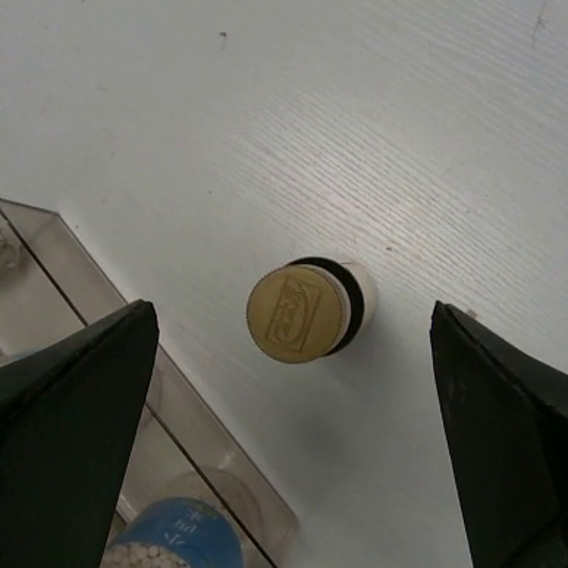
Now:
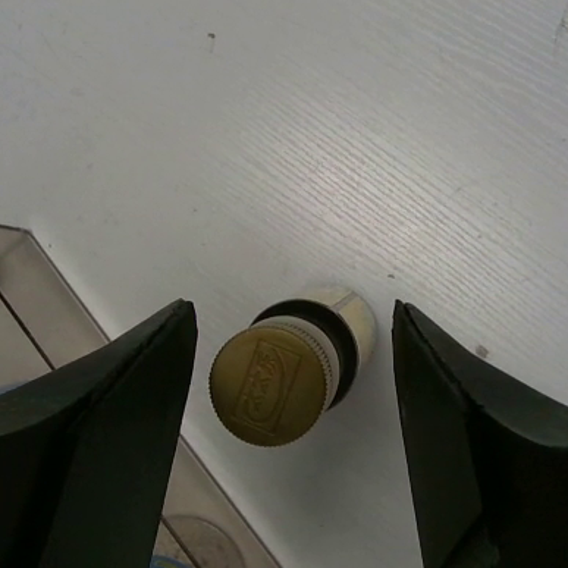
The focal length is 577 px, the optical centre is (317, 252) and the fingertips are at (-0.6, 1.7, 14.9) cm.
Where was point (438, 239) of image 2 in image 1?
[430, 215]
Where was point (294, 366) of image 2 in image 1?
[316, 298]
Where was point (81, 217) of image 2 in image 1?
[106, 200]
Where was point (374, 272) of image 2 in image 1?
[374, 245]
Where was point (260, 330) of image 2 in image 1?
[287, 271]
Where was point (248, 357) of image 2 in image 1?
[278, 292]
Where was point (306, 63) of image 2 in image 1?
[308, 58]
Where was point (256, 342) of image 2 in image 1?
[284, 279]
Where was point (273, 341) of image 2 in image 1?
[299, 277]
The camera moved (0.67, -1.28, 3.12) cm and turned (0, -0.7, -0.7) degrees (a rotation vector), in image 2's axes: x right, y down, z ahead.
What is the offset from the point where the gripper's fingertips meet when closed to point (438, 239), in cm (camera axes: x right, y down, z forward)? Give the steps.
In image 1: (430, 215)
Lens distortion: small
With the camera's turn undone = (430, 215) rotated by (0, 0.7, 0.7) degrees = (438, 216)
Shift in y = 216 − 239 = -23 px
Pixels from centre = 216 − 252 = -36 px
Depth = (focal length × move down − pixels from centre × move ahead) ÷ shift = (577 × (-1.28) − (-36) × 3.12) ÷ (-23) = (-738.56 − (-112.32)) ÷ (-23) = -626.24 ÷ (-23) = 27.2 cm
Right of the camera = (x − centre x) × depth ÷ focal length = (438 − 317) × 27.2 ÷ 577 = 5.7 cm
Down from the camera = (y − centre y) × depth ÷ focal length = (239 − 252) × 27.2 ÷ 577 = -0.6 cm
Offset = (right, down, depth) − fingertips = (5.7, -0.6, 27.2) − (-0.6, 1.7, 14.9) = (6.3, -2.3, 12.3) cm
Would the fingertips close on that exact spot? no
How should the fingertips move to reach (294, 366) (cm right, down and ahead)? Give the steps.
In image 1: (316, 298)
Lens distortion: small
With the camera's turn undone = (316, 298) rotated by (0, 0.7, 0.7) degrees = (322, 298)
Shift in y = 298 − 366 = -68 px
Pixels from centre = 298 − 252 = 46 px
Depth = (focal length × move down − pixels from centre × move ahead) ÷ shift = (577 × (-1.28) − 46 × 3.12) ÷ (-68) = (-738.56 − 143.52) ÷ (-68) = -882.08 ÷ (-68) = 13.0 cm
Right of the camera = (x − centre x) × depth ÷ focal length = (294 − 317) × 13.0 ÷ 577 = -0.5 cm
Down from the camera = (y − centre y) × depth ÷ focal length = (366 − 252) × 13.0 ÷ 577 = 2.6 cm
Offset = (right, down, depth) − fingertips = (-0.5, 2.6, 13.0) − (-0.6, 1.7, 14.9) = (0.1, 0.9, -1.9) cm
Would the fingertips close on that exact spot? yes
